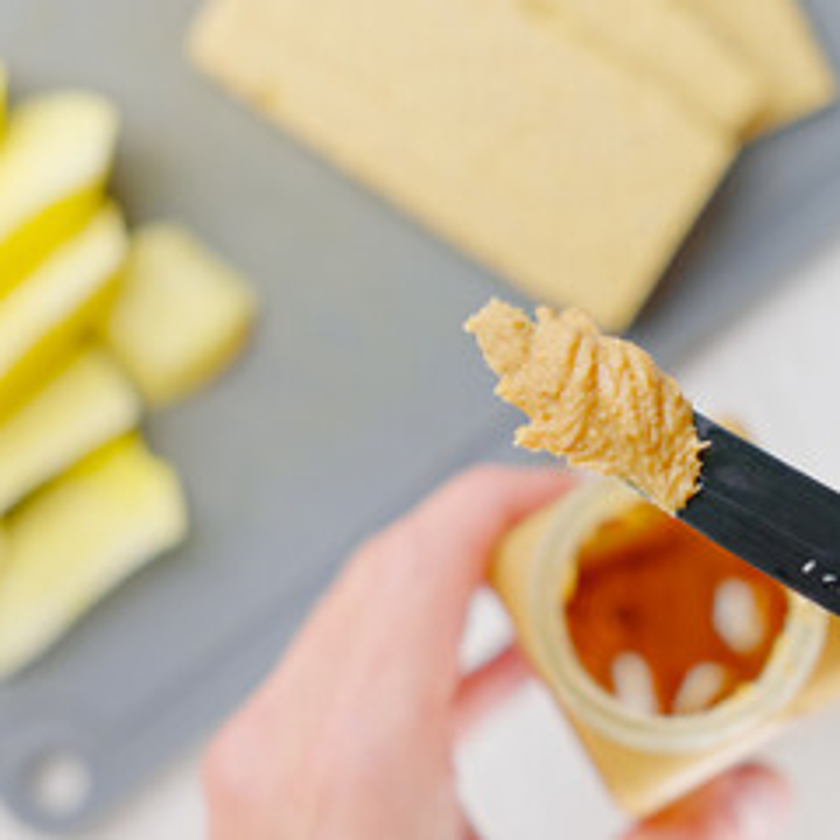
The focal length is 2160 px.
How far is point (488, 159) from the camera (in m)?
0.57
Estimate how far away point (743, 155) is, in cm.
58.8
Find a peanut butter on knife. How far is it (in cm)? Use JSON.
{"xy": [593, 400], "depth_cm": 36.4}
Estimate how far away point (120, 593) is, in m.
0.58
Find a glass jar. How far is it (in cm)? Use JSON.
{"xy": [635, 729], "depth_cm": 44.9}
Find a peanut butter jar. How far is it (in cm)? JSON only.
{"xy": [663, 642], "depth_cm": 47.9}
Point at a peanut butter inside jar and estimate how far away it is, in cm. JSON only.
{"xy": [670, 614], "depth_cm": 48.0}
